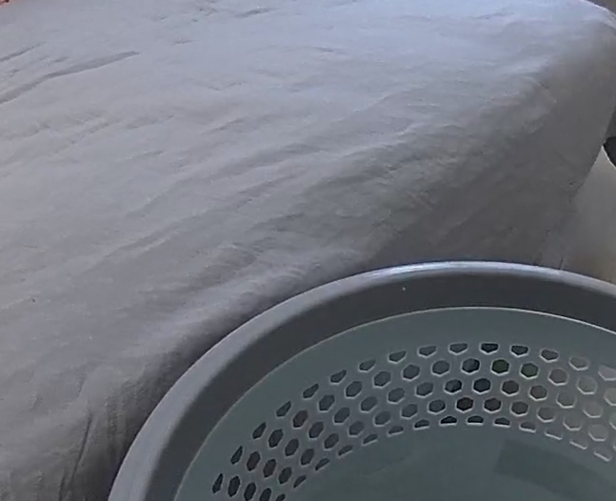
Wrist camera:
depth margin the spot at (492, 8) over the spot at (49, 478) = 56.6 centimeters
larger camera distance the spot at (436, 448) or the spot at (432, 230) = The spot at (432, 230)
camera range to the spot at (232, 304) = 24.6 centimeters
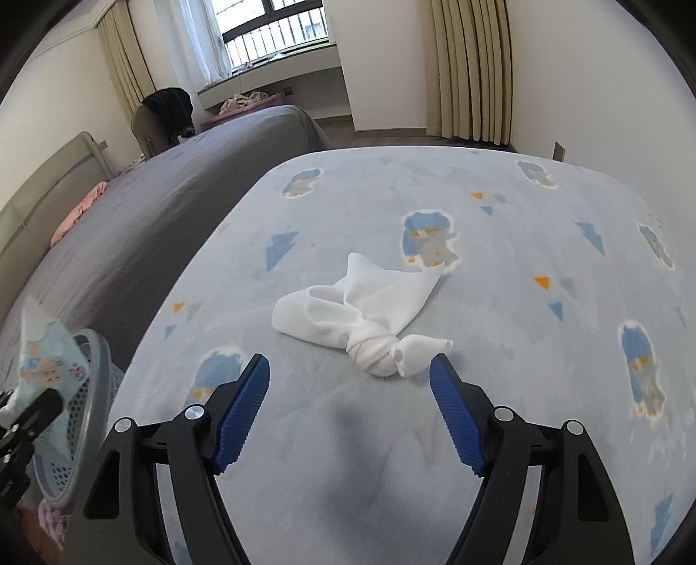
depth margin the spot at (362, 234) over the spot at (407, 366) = 11.3 centimeters
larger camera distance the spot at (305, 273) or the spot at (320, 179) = The spot at (320, 179)
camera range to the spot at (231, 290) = 23.6 centimeters
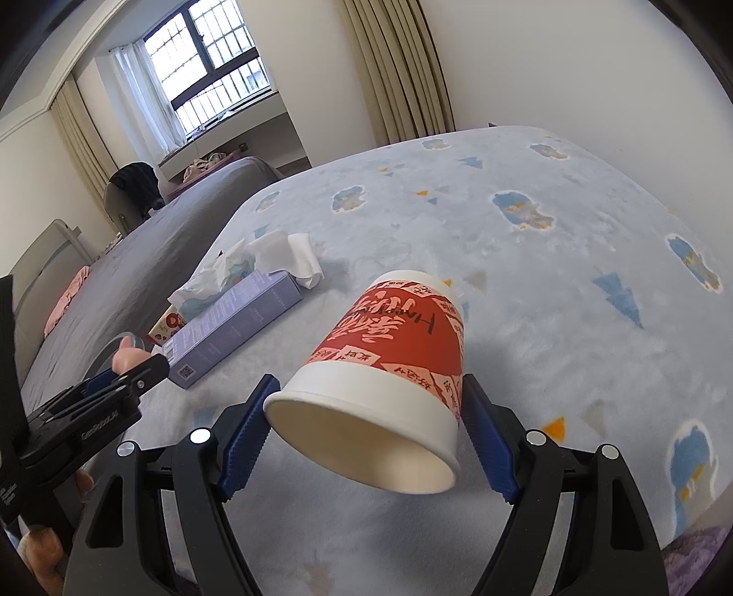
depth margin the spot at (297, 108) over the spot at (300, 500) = 137.7 centimeters
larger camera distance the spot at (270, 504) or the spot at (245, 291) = The spot at (245, 291)
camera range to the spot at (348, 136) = 168.4 centimeters
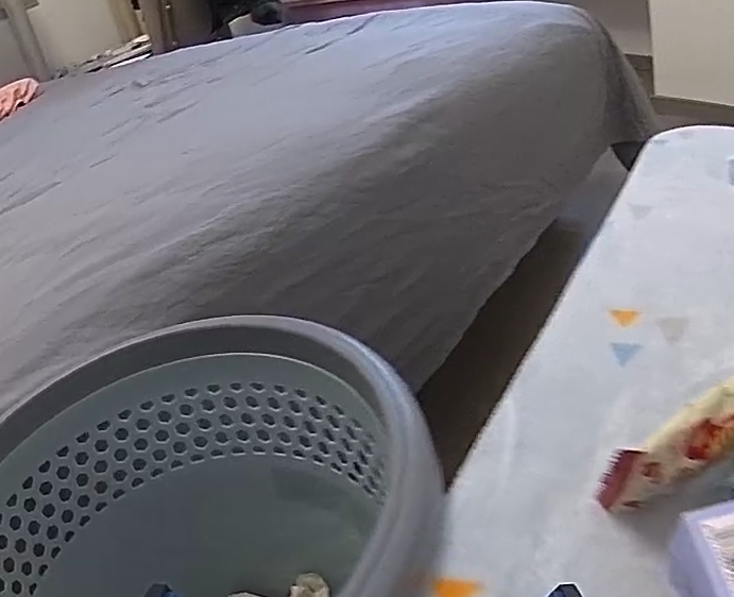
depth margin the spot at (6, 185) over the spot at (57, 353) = 41.8 centimeters
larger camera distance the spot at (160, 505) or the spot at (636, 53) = The spot at (636, 53)
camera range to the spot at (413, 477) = 22.6 centimeters
